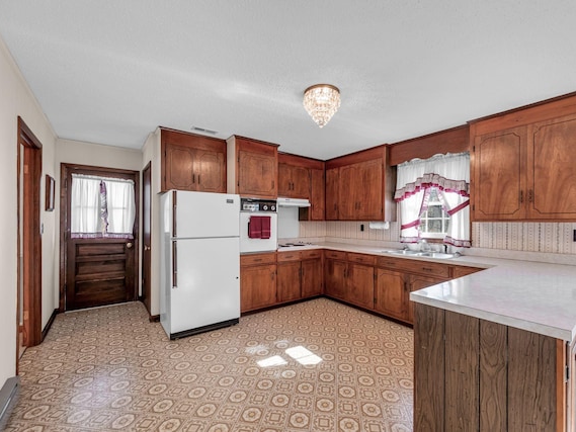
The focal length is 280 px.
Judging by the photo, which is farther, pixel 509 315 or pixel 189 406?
pixel 189 406

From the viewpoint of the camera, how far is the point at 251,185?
12.9ft

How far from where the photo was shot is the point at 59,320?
3.80 m

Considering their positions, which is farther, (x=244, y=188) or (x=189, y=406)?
(x=244, y=188)

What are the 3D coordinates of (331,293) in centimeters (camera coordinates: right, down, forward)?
(71, 126, 450)

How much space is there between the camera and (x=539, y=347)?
1.12 m

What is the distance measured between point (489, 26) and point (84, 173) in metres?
4.94

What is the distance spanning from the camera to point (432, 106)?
2.65 metres

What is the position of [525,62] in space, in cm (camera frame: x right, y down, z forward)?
(165, -107, 186)

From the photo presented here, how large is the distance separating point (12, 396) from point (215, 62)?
2768mm

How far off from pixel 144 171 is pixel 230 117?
2119 millimetres

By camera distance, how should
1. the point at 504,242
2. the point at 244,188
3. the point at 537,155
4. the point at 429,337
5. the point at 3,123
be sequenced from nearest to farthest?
1. the point at 429,337
2. the point at 3,123
3. the point at 537,155
4. the point at 504,242
5. the point at 244,188

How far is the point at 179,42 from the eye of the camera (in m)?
1.79

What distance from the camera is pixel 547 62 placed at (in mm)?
1856

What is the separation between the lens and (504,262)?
9.05 feet

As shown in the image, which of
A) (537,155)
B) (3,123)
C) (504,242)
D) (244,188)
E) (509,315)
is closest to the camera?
(509,315)

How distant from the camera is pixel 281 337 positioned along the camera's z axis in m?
3.14

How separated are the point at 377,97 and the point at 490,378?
7.23 feet

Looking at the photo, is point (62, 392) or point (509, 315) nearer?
point (509, 315)

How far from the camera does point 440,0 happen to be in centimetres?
137

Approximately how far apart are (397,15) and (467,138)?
2232 millimetres

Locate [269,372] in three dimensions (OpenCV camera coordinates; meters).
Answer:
(-0.15, 1.36, 2.44)

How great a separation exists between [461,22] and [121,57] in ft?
7.02
